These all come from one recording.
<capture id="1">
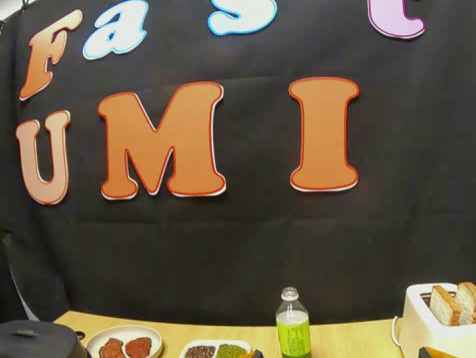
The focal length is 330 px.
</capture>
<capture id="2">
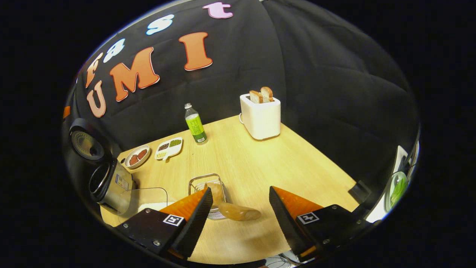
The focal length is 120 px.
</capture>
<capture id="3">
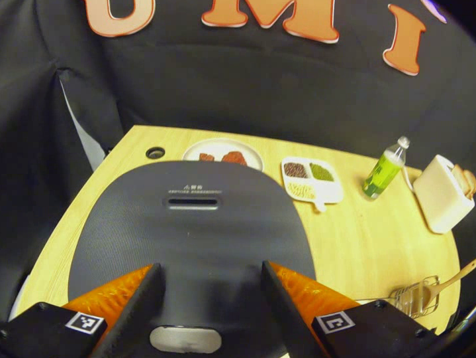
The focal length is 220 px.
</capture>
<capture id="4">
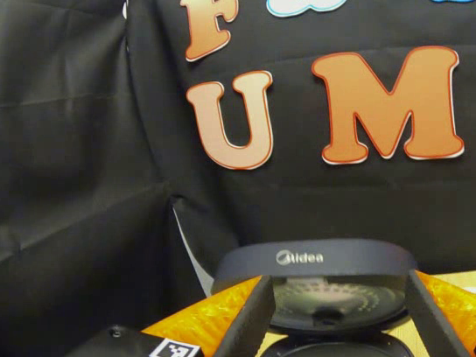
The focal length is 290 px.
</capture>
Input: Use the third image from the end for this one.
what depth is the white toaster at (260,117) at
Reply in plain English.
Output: Depth: 400 mm.
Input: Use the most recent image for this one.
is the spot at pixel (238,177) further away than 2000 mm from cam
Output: No
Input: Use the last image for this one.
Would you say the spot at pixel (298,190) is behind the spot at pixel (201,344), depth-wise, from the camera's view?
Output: Yes
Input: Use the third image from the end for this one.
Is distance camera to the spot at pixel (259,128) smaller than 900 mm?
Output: Yes
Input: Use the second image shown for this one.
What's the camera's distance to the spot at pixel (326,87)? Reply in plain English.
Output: It's about 477 mm away.
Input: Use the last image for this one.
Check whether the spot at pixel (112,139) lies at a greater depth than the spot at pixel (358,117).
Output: Yes
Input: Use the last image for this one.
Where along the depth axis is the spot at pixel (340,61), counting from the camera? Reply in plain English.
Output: 586 mm or so.
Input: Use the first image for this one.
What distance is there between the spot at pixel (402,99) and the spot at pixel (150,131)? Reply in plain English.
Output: Roughly 624 mm.
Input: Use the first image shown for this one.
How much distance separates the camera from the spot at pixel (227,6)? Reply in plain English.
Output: The depth is 736 mm.
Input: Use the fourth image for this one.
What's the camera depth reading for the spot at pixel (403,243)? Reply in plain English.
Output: I'd estimate 650 mm.
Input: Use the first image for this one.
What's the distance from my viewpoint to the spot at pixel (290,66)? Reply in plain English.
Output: It's roughly 715 mm from the lens.
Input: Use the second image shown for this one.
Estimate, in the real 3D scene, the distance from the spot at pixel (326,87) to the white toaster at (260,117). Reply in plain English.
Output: I'd say 475 mm.
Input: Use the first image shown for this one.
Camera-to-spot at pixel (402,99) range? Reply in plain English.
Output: Maybe 667 mm.
